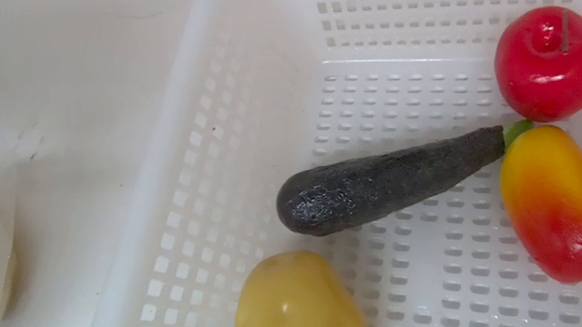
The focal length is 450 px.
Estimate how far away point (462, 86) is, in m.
0.314
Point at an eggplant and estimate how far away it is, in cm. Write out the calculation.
Pixel: (331, 198)
Edges: (387, 153), (401, 209)
Size in the image = √((401 - 387)² + (209 - 153)²) = 58 px
Physical size ≈ 3.2 cm
Distance = focal length · physical size / size in the image = 450 · 3.2 / 58 = 24.8 cm
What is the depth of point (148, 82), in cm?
38.8
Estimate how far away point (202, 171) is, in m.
0.245
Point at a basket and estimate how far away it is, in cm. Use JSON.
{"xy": [358, 1], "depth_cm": 30.2}
